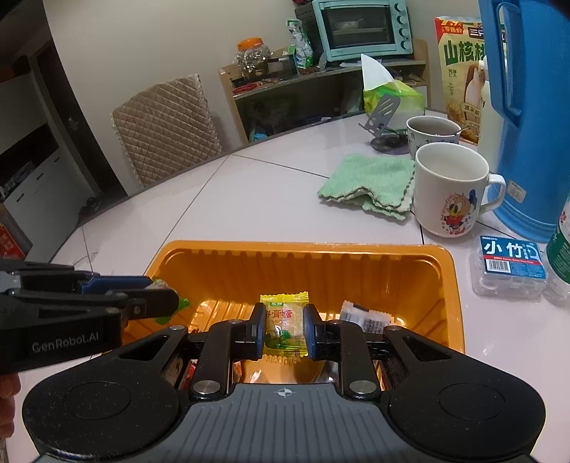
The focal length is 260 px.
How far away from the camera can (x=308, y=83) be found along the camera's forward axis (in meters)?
1.184

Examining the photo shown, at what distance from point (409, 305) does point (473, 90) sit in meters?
0.403

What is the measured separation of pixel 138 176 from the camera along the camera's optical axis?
1.054 m

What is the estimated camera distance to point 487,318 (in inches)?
7.35

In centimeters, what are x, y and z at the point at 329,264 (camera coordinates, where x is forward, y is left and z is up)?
(20.8, -3.5, -1.4)

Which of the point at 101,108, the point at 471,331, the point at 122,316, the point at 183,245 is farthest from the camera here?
the point at 101,108

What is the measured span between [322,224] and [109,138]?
1.348m

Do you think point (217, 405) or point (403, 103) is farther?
point (403, 103)

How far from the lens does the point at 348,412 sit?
48mm

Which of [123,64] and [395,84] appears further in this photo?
[123,64]

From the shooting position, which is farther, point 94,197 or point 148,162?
point 94,197

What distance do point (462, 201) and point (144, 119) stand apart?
1158mm

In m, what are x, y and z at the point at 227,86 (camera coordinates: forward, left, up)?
(0.793, 0.199, 0.555)

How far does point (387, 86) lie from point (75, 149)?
128.05 inches

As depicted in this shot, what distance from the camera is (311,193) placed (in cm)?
38.2

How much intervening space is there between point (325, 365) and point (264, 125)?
1.214 m

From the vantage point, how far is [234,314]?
0.855 feet

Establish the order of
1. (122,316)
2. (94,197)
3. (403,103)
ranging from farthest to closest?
(94,197)
(403,103)
(122,316)

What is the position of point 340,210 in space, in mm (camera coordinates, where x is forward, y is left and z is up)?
(340, -73, 46)

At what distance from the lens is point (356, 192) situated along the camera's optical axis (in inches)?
12.36

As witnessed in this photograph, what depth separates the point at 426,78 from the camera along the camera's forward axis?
0.911 meters

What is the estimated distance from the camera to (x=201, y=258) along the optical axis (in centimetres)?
24.9

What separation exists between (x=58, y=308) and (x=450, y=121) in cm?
47.5
